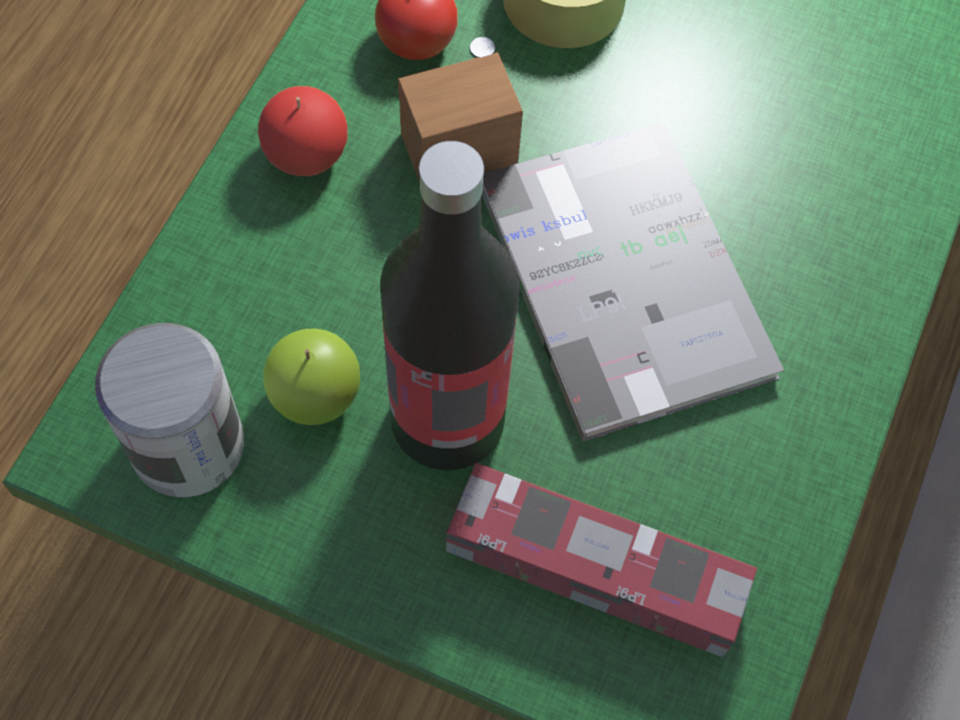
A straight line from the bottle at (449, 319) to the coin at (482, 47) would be 389 millimeters long.
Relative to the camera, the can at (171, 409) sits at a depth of 804 millimeters.
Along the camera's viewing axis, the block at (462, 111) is 951 millimeters out.
